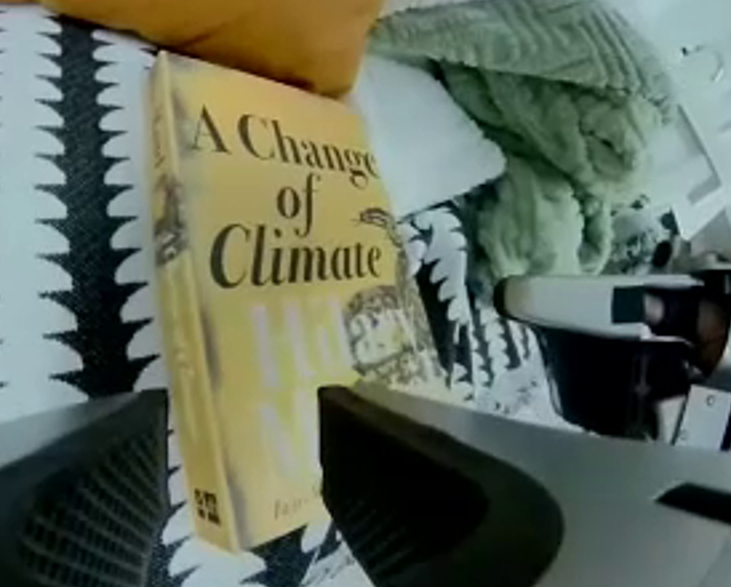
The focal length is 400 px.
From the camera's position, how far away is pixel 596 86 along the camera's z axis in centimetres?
30.1

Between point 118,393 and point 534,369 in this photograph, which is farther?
point 534,369

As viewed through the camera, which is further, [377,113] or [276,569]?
[377,113]

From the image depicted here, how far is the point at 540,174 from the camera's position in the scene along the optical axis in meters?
0.37

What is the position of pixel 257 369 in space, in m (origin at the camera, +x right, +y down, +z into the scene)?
(-0.045, 0.034, 0.173)

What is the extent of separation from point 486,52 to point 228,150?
0.22 meters

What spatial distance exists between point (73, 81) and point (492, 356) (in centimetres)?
43.2

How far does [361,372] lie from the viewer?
219 millimetres

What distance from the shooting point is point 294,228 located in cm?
20.4

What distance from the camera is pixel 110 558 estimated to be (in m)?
0.07

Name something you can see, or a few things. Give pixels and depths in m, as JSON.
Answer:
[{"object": "book", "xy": [278, 294], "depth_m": 0.189}]

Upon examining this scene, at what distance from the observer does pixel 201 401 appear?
155 millimetres

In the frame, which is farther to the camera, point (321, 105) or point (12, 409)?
point (321, 105)

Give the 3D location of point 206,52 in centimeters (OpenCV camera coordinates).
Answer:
(-9.0, -14.5, 19.9)

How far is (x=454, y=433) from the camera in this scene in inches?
3.17

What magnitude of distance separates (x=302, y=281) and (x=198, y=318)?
0.199ft

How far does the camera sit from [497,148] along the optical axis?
368 millimetres

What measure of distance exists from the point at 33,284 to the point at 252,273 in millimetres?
96
